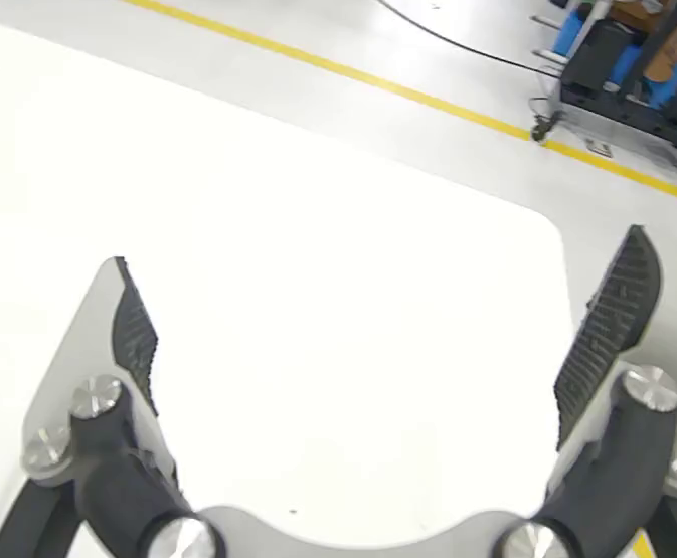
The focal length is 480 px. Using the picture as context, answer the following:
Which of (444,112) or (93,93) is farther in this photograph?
(444,112)

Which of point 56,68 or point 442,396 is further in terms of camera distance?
point 56,68

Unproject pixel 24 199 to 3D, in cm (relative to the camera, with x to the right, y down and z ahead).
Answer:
(-23.7, -6.0, 35.2)

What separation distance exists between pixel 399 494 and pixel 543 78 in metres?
2.598

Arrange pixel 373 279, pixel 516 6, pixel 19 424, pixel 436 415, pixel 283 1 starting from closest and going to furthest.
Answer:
1. pixel 19 424
2. pixel 436 415
3. pixel 373 279
4. pixel 283 1
5. pixel 516 6

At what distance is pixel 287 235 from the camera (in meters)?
0.396

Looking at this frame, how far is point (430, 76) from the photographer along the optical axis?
2.117 metres

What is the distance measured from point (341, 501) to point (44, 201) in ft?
0.980

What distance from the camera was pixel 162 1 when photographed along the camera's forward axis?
1998mm

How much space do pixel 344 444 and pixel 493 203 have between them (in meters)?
0.303

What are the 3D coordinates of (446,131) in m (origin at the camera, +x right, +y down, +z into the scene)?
(0.426, -0.590, 1.876)

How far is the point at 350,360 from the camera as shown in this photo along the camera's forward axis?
1.125ft

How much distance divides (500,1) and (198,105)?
3260mm

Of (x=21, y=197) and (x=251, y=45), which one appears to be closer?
(x=21, y=197)

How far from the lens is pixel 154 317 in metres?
0.323

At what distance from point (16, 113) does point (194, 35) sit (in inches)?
68.98

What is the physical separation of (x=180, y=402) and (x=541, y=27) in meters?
3.374

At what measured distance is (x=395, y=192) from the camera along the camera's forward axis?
46.6cm

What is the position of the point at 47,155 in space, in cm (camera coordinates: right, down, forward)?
(-24.0, -10.2, 38.2)

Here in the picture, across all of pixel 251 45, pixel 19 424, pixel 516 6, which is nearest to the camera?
pixel 19 424

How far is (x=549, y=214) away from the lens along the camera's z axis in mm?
1685

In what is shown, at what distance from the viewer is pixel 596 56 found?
208.1 cm

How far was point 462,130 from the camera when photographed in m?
1.899
